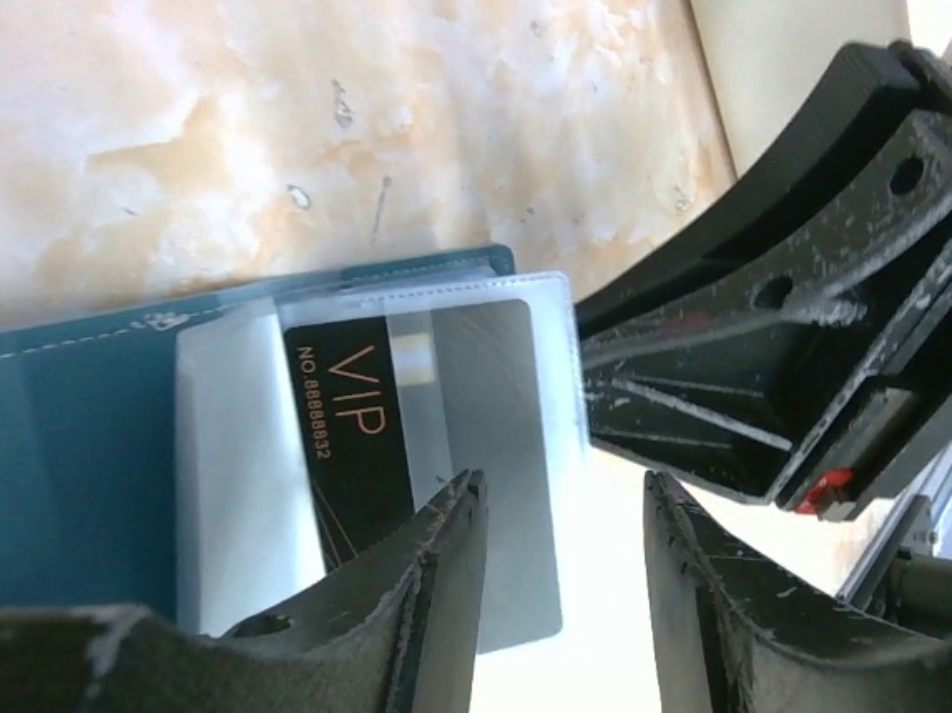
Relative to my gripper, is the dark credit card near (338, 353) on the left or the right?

left

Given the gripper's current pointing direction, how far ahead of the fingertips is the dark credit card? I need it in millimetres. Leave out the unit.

24

